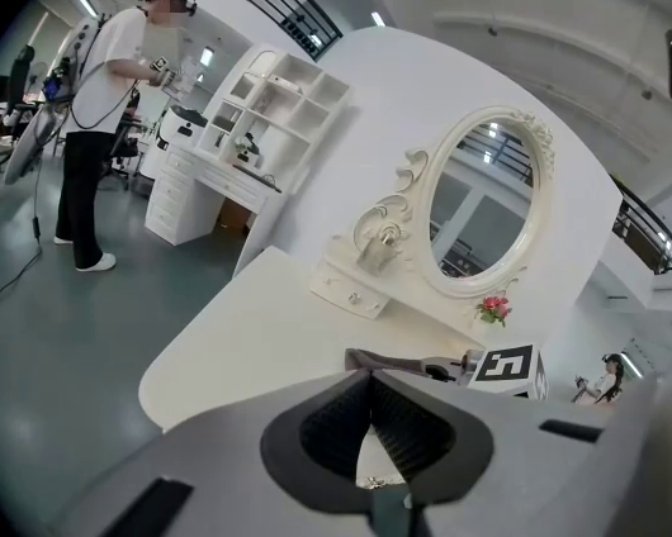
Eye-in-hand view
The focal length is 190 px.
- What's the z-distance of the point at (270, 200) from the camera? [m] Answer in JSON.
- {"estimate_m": 1.42}
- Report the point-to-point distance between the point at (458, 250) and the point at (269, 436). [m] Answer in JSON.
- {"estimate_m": 3.47}
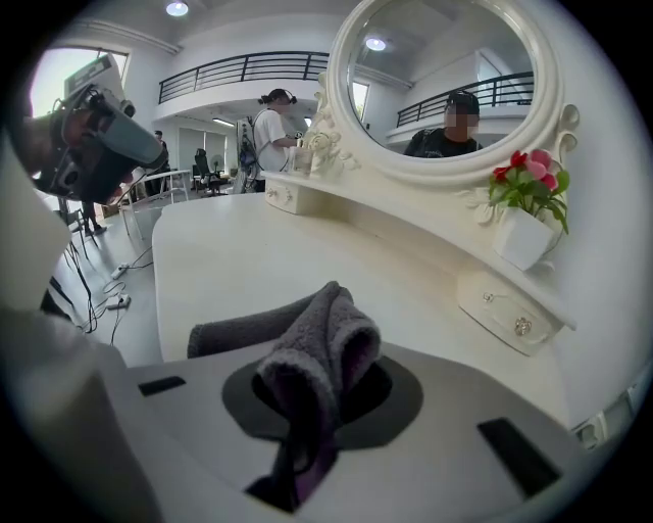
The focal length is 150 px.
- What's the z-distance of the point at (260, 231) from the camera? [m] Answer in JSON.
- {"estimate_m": 0.28}
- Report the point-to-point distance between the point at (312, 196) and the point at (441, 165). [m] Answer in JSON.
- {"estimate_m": 0.30}
